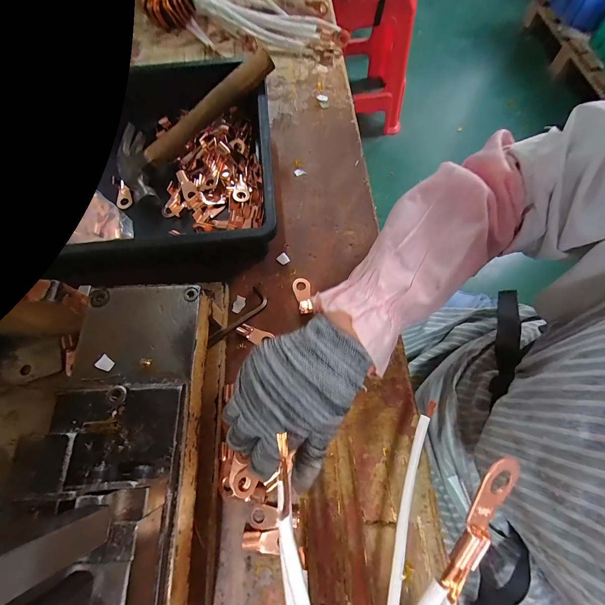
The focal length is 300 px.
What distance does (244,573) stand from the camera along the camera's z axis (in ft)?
0.78

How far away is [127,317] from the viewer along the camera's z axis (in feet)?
0.73

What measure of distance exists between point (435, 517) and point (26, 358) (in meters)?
0.39

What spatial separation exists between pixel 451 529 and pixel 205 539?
26.6 cm

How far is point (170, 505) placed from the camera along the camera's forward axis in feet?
0.59

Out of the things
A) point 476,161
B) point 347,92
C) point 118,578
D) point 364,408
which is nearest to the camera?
point 118,578

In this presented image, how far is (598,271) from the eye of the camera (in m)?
0.20

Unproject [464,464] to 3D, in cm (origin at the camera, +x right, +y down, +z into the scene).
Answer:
(17.1, 17.1, 31.4)

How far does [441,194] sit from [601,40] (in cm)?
136.1

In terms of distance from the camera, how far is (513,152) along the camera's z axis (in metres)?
0.24

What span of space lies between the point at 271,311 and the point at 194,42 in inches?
18.17

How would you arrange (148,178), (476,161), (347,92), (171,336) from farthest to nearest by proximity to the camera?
1. (347,92)
2. (148,178)
3. (476,161)
4. (171,336)

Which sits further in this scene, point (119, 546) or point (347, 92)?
point (347, 92)

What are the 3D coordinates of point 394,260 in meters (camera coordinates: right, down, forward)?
(0.073, -0.033, 0.234)

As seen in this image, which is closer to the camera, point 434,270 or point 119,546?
point 119,546

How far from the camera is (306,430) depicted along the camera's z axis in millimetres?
199

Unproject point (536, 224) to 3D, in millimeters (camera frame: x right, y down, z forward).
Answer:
(185, -62, 235)

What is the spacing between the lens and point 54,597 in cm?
9.4

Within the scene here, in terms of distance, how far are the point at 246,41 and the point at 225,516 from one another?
621 mm

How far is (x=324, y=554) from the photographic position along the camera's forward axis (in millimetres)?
241

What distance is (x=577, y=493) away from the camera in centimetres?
17.0

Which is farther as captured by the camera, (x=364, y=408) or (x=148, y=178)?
(x=148, y=178)

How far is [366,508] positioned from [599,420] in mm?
177
